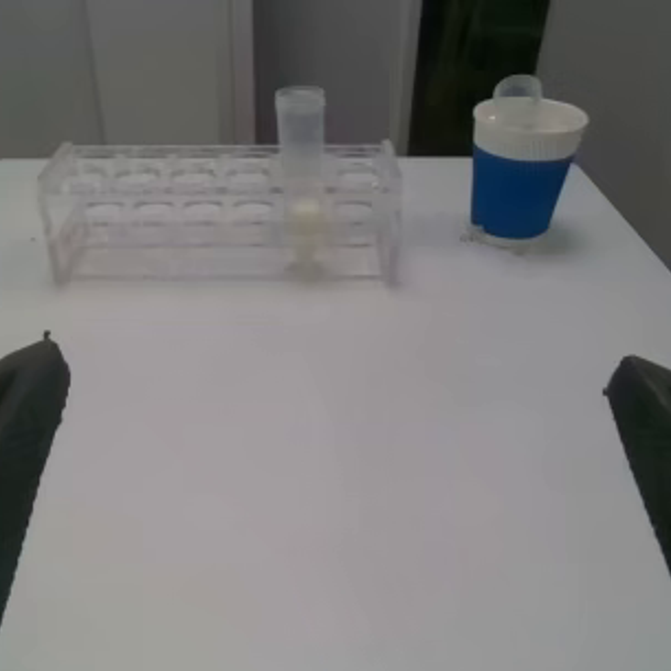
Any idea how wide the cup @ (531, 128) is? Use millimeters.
It's about 68mm across.

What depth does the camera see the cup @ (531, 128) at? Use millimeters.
It's 503mm away.

